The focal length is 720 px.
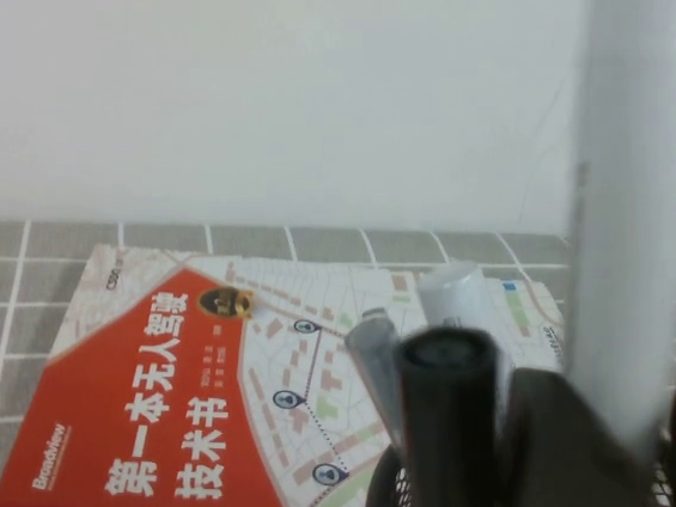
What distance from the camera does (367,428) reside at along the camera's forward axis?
28.7 centimetres

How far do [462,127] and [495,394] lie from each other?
371 millimetres

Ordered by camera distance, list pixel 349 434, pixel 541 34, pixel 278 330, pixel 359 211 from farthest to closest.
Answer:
pixel 359 211
pixel 541 34
pixel 278 330
pixel 349 434

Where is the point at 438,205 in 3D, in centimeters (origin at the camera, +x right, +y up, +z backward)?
(6.7, 3.2, -48.1)

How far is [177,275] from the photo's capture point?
36.3 cm

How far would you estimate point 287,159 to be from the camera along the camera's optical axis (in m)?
0.438

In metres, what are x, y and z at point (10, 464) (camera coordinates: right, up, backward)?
(-0.110, -0.071, -0.243)

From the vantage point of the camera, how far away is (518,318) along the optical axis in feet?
1.233

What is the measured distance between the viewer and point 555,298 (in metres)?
0.409

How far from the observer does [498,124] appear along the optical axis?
457 millimetres

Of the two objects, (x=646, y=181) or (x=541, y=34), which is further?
(x=541, y=34)

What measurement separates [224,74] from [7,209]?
14.7 centimetres

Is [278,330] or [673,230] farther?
[278,330]

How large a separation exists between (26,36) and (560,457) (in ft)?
1.210

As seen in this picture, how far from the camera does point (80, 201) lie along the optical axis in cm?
42.4

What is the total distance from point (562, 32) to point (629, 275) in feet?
1.219

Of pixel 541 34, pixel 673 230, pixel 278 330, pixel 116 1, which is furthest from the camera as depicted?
pixel 541 34

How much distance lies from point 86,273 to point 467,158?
244 millimetres

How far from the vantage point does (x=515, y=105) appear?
1.482 feet

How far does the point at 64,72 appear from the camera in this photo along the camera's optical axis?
384 millimetres

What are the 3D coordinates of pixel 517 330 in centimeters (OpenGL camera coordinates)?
(9.0, -3.9, -36.6)

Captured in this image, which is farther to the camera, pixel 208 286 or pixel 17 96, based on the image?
pixel 17 96
